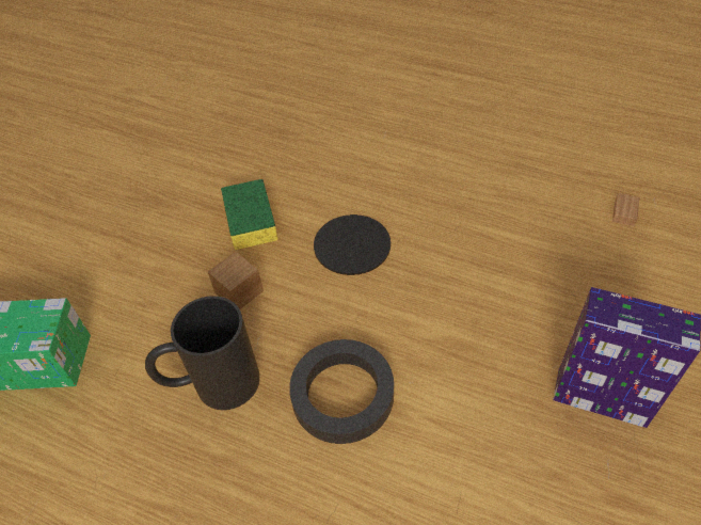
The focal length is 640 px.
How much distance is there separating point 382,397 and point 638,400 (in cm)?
25.6

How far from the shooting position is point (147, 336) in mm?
763

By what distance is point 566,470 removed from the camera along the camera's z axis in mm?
637

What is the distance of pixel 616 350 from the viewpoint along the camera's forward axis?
0.582 meters

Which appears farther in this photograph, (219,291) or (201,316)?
(219,291)

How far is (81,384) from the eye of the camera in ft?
2.386

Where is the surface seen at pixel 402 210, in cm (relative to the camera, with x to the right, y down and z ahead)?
(7.2, -7.1, 87.2)

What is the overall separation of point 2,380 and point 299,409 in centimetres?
32.4

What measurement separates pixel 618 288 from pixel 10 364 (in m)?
0.690

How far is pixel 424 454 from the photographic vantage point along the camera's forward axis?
0.656 metres

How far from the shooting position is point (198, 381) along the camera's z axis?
657 millimetres

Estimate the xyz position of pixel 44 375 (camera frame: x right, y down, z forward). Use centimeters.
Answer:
(-32.7, 12.0, 70.4)

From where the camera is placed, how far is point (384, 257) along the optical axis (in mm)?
816

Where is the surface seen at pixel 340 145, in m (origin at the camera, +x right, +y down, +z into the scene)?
(-0.014, -0.176, 0.963)

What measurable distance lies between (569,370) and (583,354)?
0.034 meters

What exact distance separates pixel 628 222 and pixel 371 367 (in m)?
0.406

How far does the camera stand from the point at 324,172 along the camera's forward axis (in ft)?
3.041

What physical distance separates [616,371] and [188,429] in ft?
1.435

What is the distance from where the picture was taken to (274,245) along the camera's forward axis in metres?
0.842
